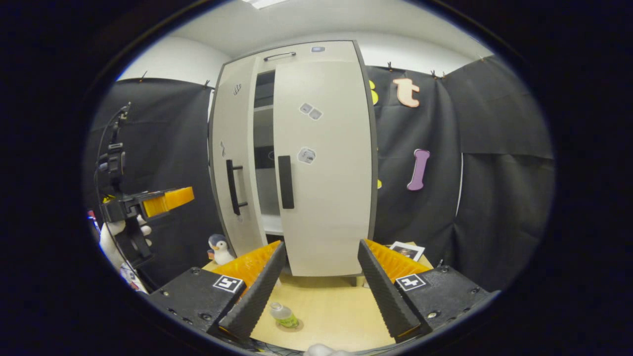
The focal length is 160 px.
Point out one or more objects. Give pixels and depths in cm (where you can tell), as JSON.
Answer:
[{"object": "cabinet", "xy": [321, 163], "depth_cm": 39.0}, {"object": "bottle", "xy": [284, 315]}]

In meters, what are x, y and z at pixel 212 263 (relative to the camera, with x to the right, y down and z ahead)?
(-0.599, 0.527, 0.639)

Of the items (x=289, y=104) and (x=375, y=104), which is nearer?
(x=289, y=104)

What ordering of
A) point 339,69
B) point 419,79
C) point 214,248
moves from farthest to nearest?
point 419,79 → point 214,248 → point 339,69

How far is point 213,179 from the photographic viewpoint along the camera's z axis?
42.3 centimetres

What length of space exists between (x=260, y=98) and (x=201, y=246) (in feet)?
4.029

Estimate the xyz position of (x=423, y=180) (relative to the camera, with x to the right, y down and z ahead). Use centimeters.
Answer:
(68.0, -1.2, 85.1)

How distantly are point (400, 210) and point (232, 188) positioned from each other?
97.6 centimetres

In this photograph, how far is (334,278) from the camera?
0.609m

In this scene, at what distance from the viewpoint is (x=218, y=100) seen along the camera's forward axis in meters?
0.374

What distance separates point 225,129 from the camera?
358mm

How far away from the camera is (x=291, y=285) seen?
1.905 ft

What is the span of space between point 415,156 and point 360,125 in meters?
0.679

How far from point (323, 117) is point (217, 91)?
0.402m

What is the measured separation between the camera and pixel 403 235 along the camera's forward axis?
3.164 ft

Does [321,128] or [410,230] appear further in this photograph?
[410,230]

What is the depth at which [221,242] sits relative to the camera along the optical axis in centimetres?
53.9

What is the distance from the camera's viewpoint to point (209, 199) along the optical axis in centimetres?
97.6
